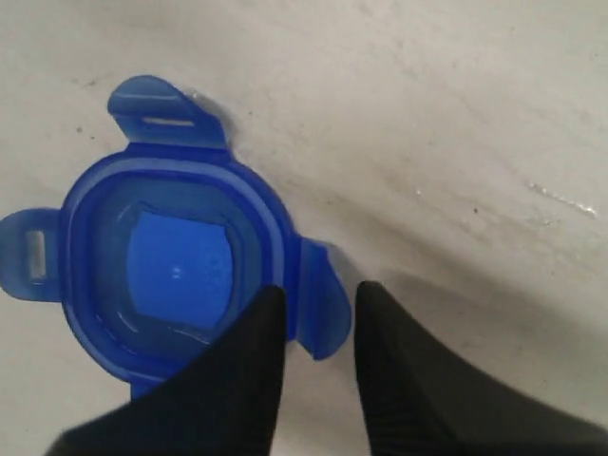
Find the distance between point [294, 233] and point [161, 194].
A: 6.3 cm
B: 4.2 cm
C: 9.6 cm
B
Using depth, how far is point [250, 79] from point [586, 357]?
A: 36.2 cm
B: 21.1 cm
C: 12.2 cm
C
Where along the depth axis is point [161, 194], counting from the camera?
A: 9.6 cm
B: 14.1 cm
B
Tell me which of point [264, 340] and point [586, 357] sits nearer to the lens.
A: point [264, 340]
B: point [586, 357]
A
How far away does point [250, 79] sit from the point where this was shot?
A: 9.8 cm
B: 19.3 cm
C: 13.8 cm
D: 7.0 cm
C
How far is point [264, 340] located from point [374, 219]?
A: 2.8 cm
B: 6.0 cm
B
